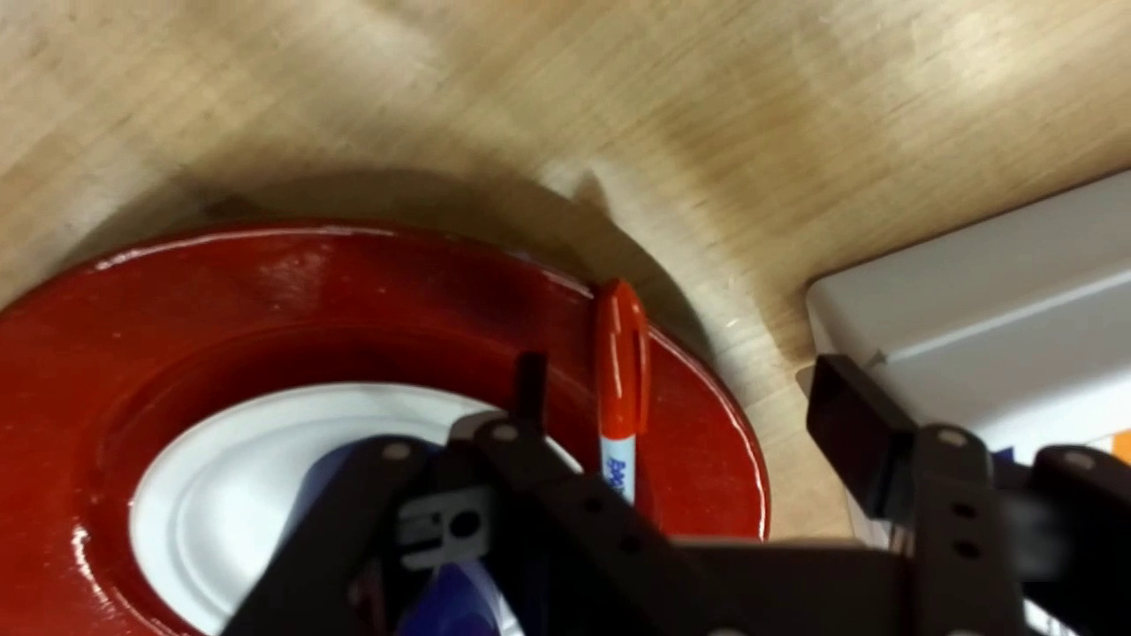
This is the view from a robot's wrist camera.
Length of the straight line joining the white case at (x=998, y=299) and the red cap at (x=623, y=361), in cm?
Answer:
8.9 centimetres.
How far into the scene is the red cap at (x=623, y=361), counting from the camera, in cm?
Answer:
16.4 centimetres.
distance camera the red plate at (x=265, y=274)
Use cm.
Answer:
15.2 centimetres.
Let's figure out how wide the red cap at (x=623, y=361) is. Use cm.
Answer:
1.4 centimetres.
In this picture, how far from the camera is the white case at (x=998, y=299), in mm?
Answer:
152 millimetres.
